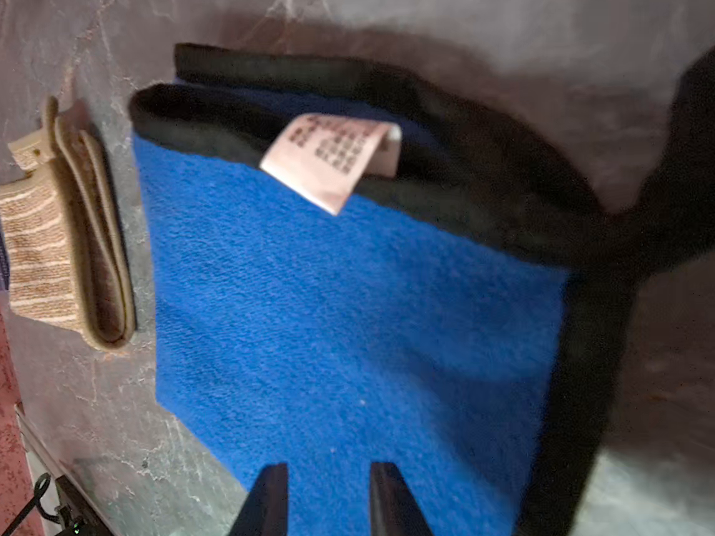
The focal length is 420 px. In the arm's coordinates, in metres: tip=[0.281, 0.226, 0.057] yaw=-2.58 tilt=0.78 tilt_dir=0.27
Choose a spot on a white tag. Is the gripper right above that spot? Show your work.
White tag: pixel (319, 156)
Going straight down, the gripper lands at: (407, 419)
Offset right in the picture ≈ -0.016 m
Offset up in the picture ≈ 0.068 m
Picture right, in the arm's axes = (cos(yaw), sin(yaw)) = (cos(-2.58), sin(-2.58)) = (-0.846, -0.533)
Picture up, in the arm's axes = (-sin(yaw), cos(yaw)) = (0.533, -0.846)
Move = offset right * picture right + offset up * picture up = -0.016 * (-0.846, -0.533) + 0.068 * (0.533, -0.846) = (0.050, -0.049) m
Target = tip + move = (0.281, 0.226) + (0.050, -0.049) = (0.331, 0.177) m
Distance to move = sqrt(0.050^2 + (-0.049)^2) = 0.070 m
Lined up (within 0.02 m)? 0.070 >= 0.02, so no
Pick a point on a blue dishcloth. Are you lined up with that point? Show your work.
Blue dishcloth: pixel (360, 339)
Going straight down, the gripper lands at: (407, 419)
Offset right in the picture ≈ -0.016 m
Offset up in the picture ≈ 0.018 m
Picture right, in the arm's axes = (cos(yaw), sin(yaw)) = (cos(-2.58), sin(-2.58)) = (-0.846, -0.533)
Picture up, in the arm's axes = (-sin(yaw), cos(yaw)) = (0.533, -0.846)
Move = offset right * picture right + offset up * picture up = -0.016 * (-0.846, -0.533) + 0.018 * (0.533, -0.846) = (0.023, -0.007) m
Target = tip + move = (0.281, 0.226) + (0.023, -0.007) = (0.304, 0.219) m
Distance to move = sqrt(0.023^2 + (-0.007)^2) = 0.024 m
Lined up (within 0.02 m)? 0.024 >= 0.02, so no
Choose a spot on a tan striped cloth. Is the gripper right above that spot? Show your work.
Tan striped cloth: pixel (65, 165)
Going straight down, the gripper lands at: (407, 419)
Offset right in the picture ≈ -0.236 m
Offset up in the picture ≈ 0.055 m
Picture right, in the arm's axes = (cos(yaw), sin(yaw)) = (cos(-2.58), sin(-2.58)) = (-0.846, -0.533)
Picture up, in the arm's axes = (-sin(yaw), cos(yaw)) = (0.533, -0.846)
Move = offset right * picture right + offset up * picture up = -0.236 * (-0.846, -0.533) + 0.055 * (0.533, -0.846) = (0.229, 0.079) m
Target = tip + move = (0.281, 0.226) + (0.229, 0.079) = (0.510, 0.305) m
Distance to move = sqrt(0.229^2 + 0.079^2) = 0.242 m
Lined up (within 0.02 m)? 0.242 >= 0.02, so no
